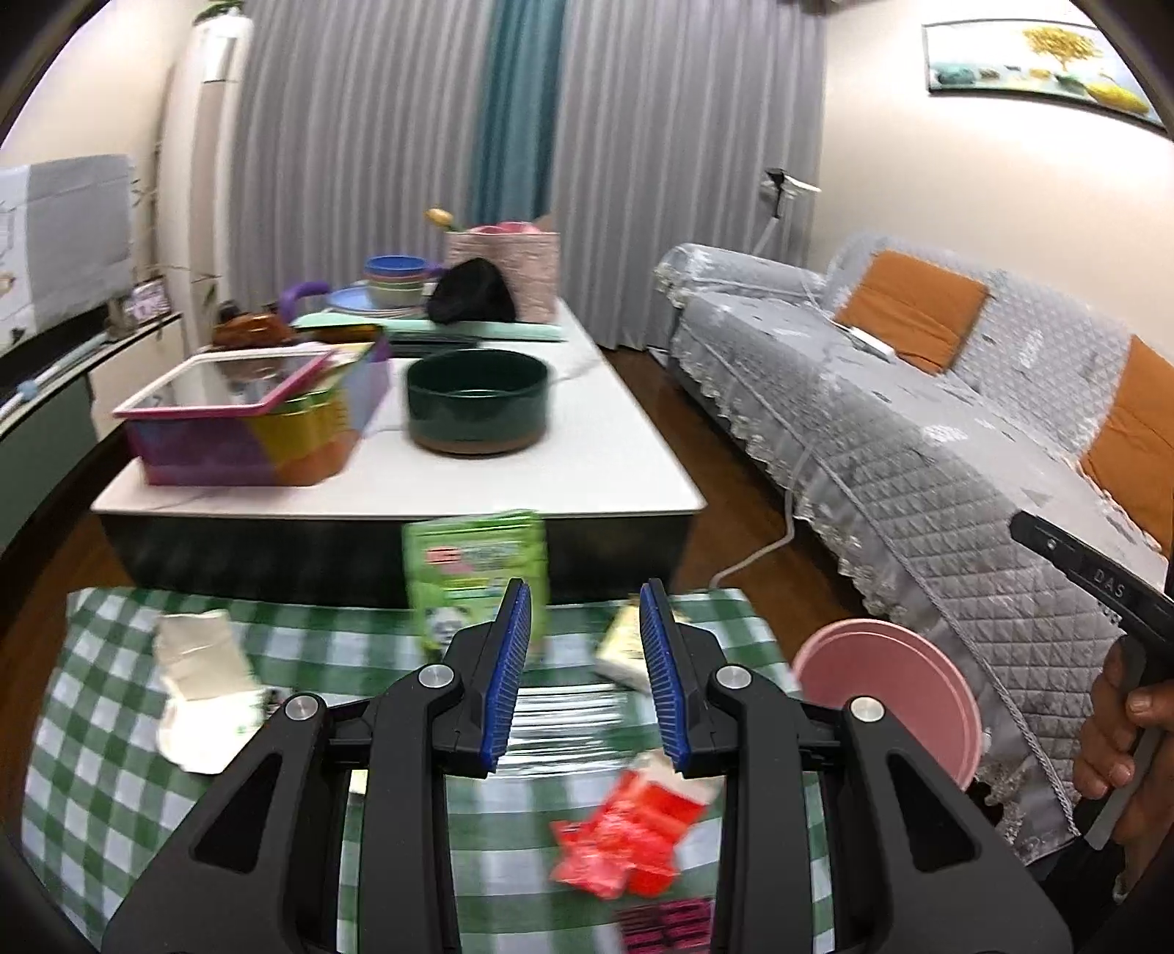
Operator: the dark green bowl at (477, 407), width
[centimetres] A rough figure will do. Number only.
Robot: 13
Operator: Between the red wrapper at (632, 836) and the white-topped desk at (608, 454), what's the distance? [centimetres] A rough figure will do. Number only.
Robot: 31
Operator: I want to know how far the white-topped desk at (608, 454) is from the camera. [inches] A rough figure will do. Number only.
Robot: 16
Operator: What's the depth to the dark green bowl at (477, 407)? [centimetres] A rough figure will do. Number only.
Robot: 36
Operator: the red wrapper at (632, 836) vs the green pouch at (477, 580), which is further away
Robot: green pouch
